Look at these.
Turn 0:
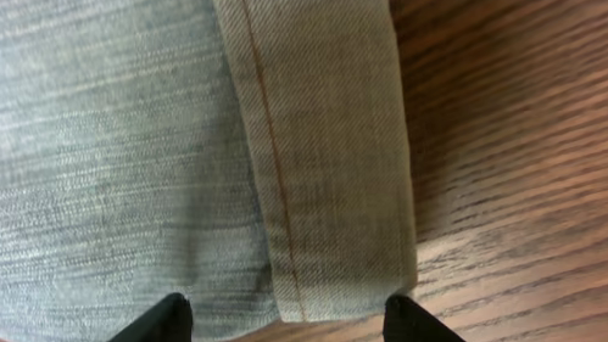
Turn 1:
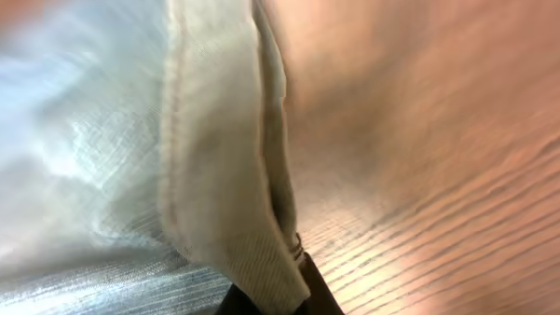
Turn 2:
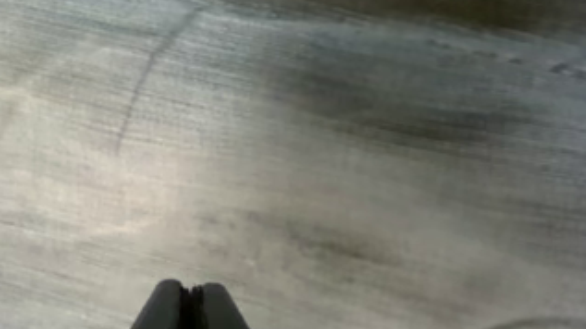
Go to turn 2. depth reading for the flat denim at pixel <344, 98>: 17.2 centimetres
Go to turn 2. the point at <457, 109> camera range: 16.9 centimetres
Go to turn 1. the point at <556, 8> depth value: 16.8 centimetres
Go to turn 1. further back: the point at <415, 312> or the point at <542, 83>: The point at <415, 312>
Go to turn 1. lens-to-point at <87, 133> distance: 19.6 centimetres
